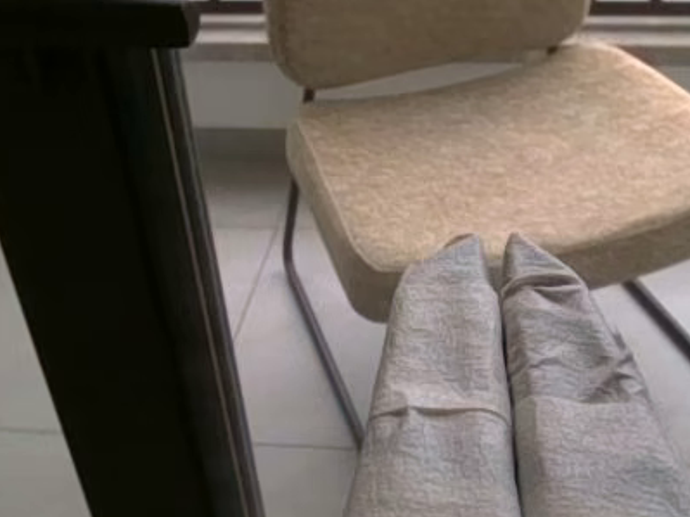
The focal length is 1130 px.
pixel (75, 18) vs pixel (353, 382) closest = pixel (75, 18)
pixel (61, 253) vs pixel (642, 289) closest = pixel (61, 253)
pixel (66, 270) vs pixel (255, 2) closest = pixel (66, 270)
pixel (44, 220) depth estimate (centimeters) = 58.0
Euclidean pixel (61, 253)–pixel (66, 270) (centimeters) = 1.1
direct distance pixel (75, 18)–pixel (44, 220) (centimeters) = 15.0
